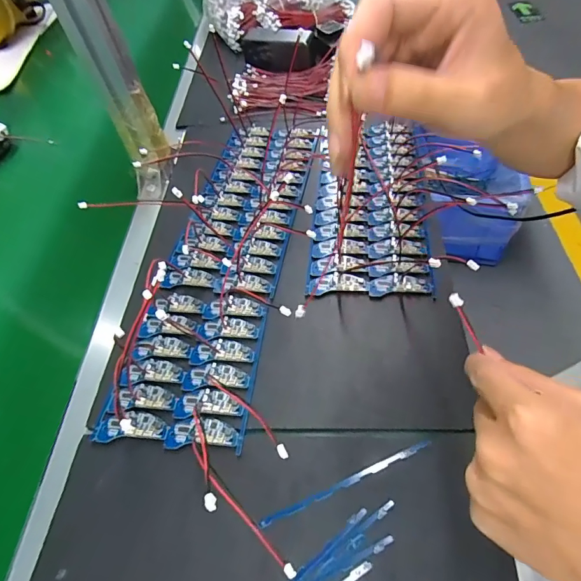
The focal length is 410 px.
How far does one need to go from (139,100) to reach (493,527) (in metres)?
0.536

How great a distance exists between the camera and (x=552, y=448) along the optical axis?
17.5cm

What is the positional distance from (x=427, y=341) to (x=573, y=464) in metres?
0.244

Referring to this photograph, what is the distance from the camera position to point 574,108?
0.949ft

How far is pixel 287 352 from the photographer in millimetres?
422

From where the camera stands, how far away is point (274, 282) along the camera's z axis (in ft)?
1.522

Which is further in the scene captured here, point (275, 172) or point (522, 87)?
point (275, 172)

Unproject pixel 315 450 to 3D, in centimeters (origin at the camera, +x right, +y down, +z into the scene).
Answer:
(2.2, 13.9, 36.7)

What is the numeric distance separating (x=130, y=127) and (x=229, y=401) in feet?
1.214

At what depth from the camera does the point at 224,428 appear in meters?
0.375

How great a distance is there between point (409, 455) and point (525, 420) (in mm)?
186

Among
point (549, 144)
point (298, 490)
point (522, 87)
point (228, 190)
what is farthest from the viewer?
point (228, 190)

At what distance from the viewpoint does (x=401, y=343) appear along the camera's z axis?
41.7 cm

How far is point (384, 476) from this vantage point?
34.4cm

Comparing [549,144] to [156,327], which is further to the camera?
[156,327]

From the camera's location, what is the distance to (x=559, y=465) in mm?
174

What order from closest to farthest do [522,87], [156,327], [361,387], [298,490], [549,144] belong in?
[522,87] → [549,144] → [298,490] → [361,387] → [156,327]

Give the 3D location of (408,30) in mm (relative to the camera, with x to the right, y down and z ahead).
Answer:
(52, -116, 172)

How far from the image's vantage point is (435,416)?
0.369m

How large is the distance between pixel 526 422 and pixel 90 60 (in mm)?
535

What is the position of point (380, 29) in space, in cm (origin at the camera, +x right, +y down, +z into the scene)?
(3.8, -10.9, 16.0)

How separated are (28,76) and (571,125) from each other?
115.1 centimetres
